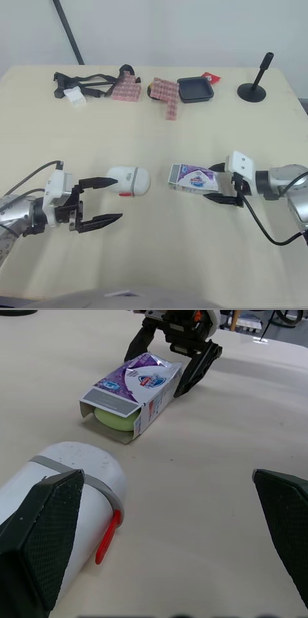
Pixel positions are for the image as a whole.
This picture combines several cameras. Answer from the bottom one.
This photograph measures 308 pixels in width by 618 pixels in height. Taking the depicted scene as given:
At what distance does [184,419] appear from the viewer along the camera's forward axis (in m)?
0.270

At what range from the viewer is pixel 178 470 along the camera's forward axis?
0.209 meters

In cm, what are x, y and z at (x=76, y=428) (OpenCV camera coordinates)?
(-7.2, -3.3, 23.3)

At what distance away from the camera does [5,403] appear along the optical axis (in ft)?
0.820

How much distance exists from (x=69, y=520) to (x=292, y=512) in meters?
0.071

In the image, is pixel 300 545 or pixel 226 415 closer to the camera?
pixel 300 545

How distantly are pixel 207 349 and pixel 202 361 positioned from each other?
18 mm

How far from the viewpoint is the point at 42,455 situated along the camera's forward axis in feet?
0.511

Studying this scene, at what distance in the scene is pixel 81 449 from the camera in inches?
6.49

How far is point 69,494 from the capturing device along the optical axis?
8.5cm

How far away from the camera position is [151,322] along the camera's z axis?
0.995 feet

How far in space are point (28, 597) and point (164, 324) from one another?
0.313 m

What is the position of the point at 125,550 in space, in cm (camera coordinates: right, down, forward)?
(-1.7, 5.2, 15.0)

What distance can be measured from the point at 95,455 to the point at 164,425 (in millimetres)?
112

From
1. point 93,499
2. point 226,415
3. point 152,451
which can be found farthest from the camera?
point 226,415

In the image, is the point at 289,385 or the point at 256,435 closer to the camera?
the point at 256,435

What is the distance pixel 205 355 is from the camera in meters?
0.289

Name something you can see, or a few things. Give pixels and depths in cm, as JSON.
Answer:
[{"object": "green soap bar", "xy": [115, 418], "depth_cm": 22.1}]
